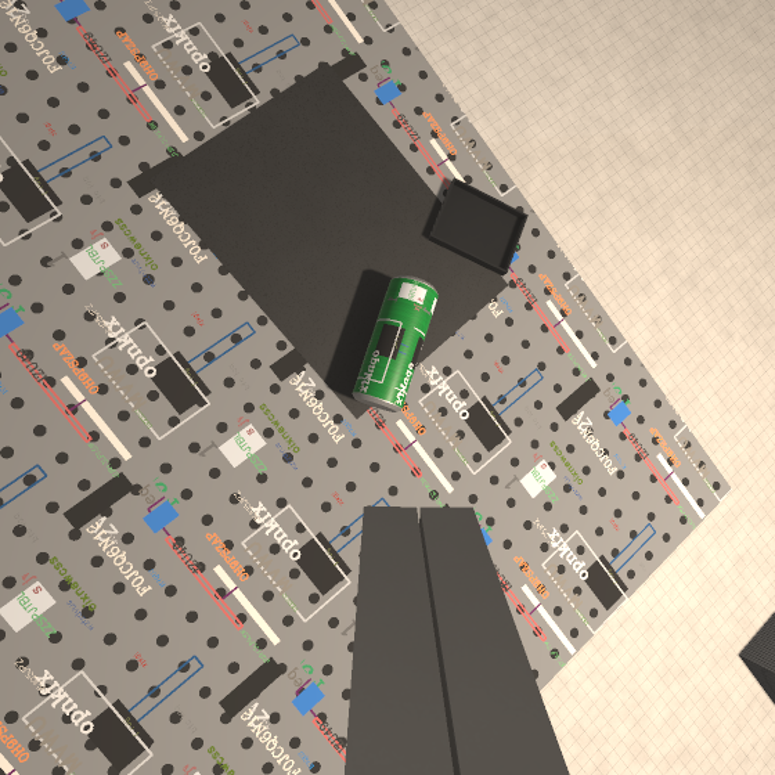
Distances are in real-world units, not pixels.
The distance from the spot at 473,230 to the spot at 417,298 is 0.138 m.
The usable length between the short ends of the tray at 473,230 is 0.093 m.
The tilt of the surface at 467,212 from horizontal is 0°.
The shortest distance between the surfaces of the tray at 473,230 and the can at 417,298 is 0.065 m.
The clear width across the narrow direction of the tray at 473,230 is 0.072 m.
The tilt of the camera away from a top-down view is 13°.
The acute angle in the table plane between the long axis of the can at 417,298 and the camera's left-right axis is 72°.
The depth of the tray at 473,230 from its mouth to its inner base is 0.009 m.
